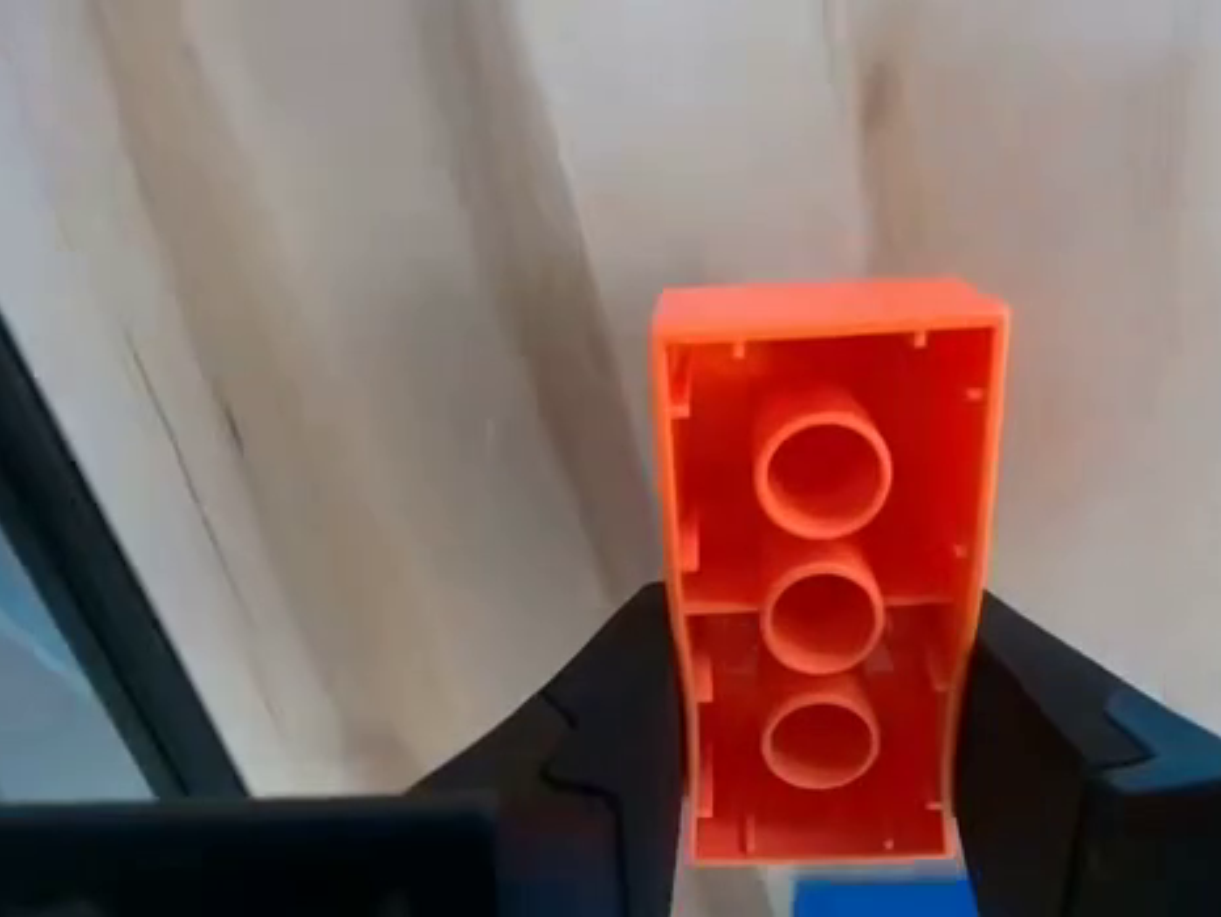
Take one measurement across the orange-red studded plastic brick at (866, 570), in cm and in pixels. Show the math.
Real size ≈ 3.1 cm
Edge pixels: (667, 574), (984, 569)
Size in pixels = √((984 - 667)² + (574 - 569)²) = 317 px
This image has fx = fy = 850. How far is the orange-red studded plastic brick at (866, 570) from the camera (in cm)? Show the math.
Depth = focal length · real size / size in pixels = 850 · 3.1 / 317 = 8.3 cm
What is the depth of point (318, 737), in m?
0.156
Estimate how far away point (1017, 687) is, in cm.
7.5
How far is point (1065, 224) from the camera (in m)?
0.105
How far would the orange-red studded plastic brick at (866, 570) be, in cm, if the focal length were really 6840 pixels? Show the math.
Depth = focal length · real size / size in pixels = 6840 · 3.1 / 317 = 66.9 cm
